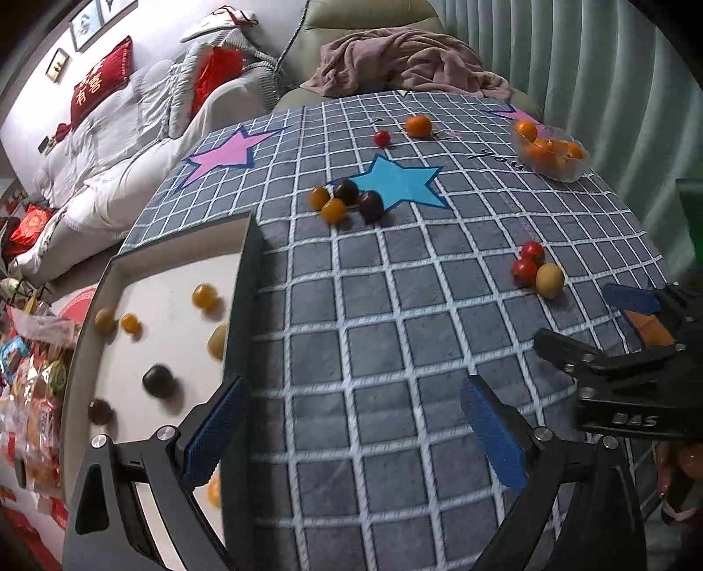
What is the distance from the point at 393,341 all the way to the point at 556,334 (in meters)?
0.105

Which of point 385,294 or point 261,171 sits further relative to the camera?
point 261,171

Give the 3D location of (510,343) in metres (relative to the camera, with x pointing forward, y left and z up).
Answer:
(0.162, -0.107, -0.029)

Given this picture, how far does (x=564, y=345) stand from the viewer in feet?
0.379

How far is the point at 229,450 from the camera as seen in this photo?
123 mm

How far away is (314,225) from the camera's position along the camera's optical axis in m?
0.244

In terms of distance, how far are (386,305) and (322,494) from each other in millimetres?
132

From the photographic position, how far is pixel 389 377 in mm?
161

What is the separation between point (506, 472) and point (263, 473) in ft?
0.444

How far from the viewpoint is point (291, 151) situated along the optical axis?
34.5 cm

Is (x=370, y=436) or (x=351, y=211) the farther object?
(x=351, y=211)

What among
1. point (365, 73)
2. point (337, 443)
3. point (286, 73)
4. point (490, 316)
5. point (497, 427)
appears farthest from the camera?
point (286, 73)

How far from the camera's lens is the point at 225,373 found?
140 mm

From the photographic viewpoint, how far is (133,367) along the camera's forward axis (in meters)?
0.178

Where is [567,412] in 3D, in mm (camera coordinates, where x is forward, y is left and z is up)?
(127, -142, -75)

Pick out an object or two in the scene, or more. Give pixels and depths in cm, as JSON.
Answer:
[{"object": "white tray", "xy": [246, 281], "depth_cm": 19.0}]

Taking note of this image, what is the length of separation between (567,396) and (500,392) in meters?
0.055

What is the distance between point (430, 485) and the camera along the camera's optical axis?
122 mm
